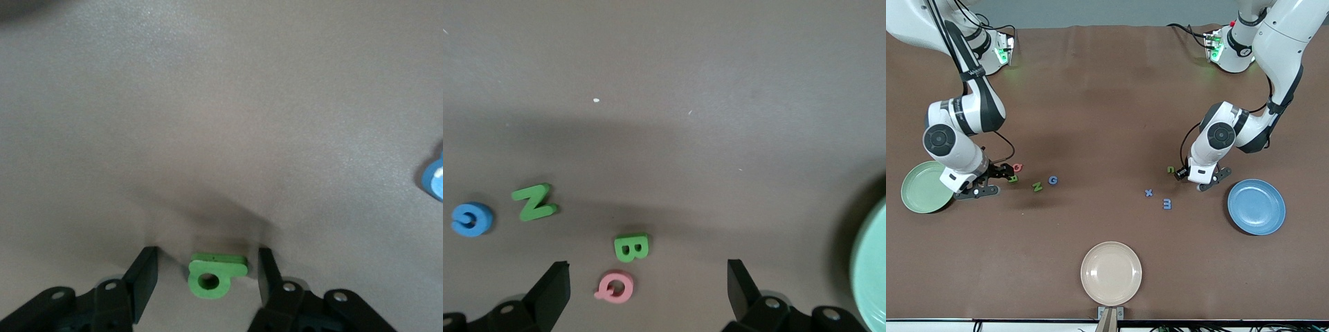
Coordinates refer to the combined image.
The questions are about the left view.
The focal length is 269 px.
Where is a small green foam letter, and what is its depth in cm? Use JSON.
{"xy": [216, 274], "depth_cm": 14.8}
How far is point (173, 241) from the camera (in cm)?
15.1
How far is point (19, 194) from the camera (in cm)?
14.8
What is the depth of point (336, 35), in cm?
12.6
